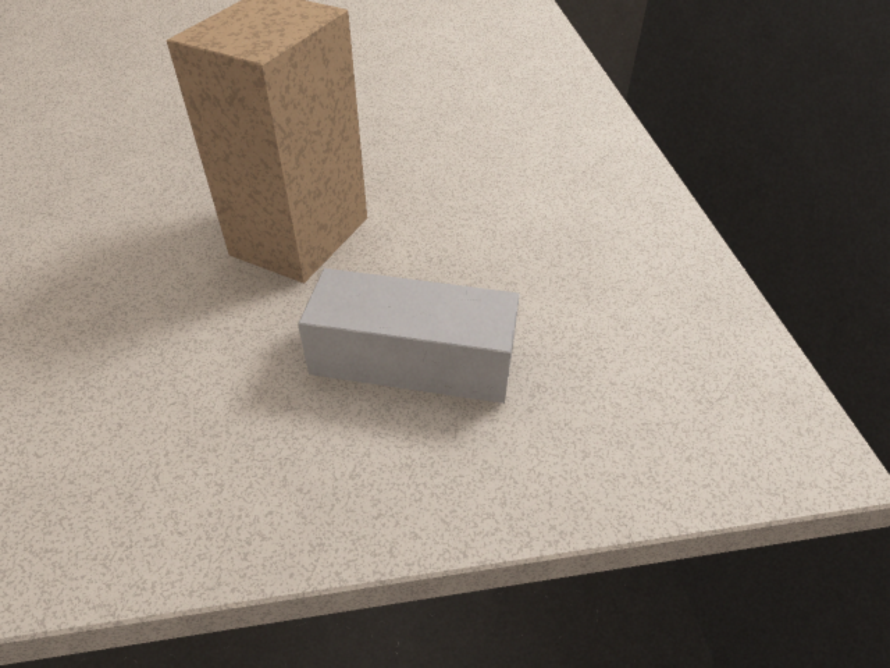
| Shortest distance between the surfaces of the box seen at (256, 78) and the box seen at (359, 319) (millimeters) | 45 |
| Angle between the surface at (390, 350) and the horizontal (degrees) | 90 |
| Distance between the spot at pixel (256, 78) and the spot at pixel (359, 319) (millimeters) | 154 |
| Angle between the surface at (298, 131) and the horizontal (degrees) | 90 |
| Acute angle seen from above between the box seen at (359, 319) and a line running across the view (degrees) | 10 |
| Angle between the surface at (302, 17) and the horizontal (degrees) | 0 |
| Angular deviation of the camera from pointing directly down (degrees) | 43 |
